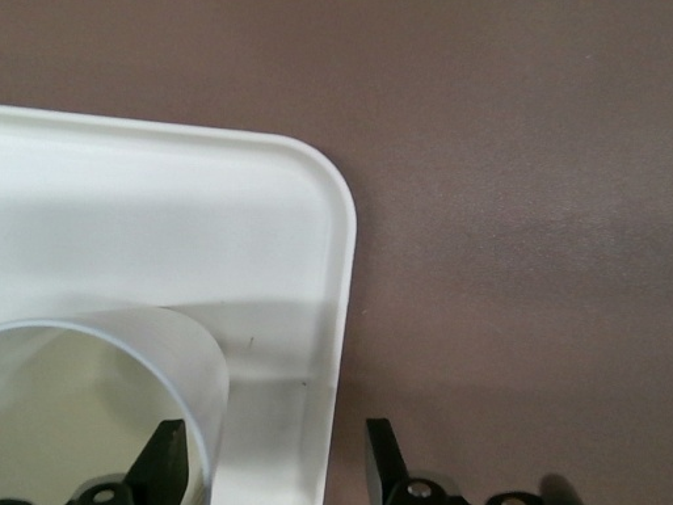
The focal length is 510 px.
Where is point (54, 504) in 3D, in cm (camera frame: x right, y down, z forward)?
(-8.9, 8.0, 15.4)

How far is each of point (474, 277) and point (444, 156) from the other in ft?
0.159

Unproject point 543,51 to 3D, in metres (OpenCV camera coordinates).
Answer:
(0.079, -0.077, 0.198)

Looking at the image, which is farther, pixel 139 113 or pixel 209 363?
pixel 139 113

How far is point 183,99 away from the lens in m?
0.195

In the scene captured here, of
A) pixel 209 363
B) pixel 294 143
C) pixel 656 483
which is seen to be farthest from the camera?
pixel 656 483

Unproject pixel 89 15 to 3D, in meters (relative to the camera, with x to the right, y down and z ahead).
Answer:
(-0.096, -0.093, 0.192)

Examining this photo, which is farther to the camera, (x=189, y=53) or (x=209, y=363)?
(x=189, y=53)

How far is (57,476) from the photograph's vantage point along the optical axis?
6.32 inches

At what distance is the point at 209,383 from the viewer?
15.2 centimetres

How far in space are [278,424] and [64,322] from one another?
0.103 metres

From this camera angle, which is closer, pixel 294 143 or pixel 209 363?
pixel 209 363

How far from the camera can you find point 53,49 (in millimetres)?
192

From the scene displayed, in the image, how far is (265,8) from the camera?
0.194m

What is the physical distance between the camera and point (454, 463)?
0.673 feet

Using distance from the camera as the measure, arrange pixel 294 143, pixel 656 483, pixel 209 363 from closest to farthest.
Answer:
1. pixel 209 363
2. pixel 294 143
3. pixel 656 483

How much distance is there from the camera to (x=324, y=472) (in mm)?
195

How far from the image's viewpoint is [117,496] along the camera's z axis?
11.0 centimetres

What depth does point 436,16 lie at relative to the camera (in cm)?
19.6

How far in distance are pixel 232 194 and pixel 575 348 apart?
0.482 feet

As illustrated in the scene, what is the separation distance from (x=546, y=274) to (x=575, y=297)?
0.57 inches

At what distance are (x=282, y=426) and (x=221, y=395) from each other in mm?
38

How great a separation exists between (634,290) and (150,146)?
0.645ft
